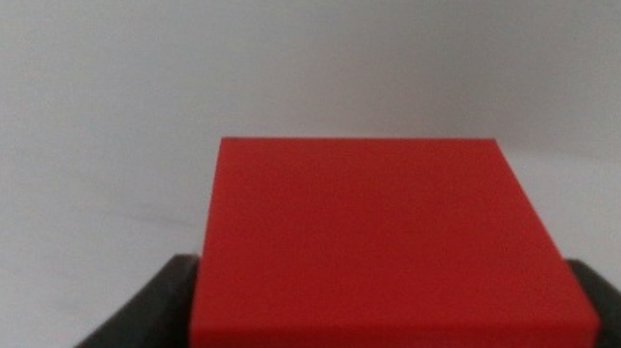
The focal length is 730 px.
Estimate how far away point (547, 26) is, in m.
0.17
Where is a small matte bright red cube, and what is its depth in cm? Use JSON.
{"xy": [390, 296], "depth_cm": 8.9}
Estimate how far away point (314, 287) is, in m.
0.09
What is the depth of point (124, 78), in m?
0.18
